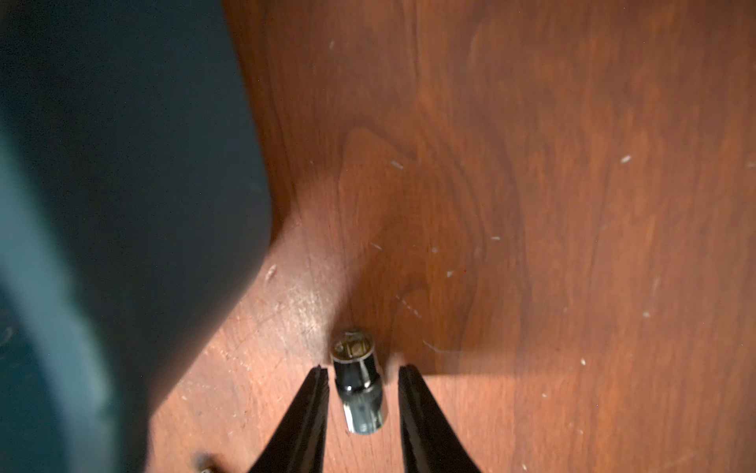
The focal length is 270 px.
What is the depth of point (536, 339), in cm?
9.0
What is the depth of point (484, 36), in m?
0.07
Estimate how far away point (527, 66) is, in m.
0.07
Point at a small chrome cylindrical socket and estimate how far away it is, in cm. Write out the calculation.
Pixel: (352, 352)
Edges: (335, 386), (381, 378)
Apparent size = sqrt((381 - 335)^2 + (386 - 378)^2) = 47 px
Actual size ≈ 1.6 cm
Distance from the camera = focal length * actual size / apparent size = 270 * 1.6 / 47 = 9.2 cm
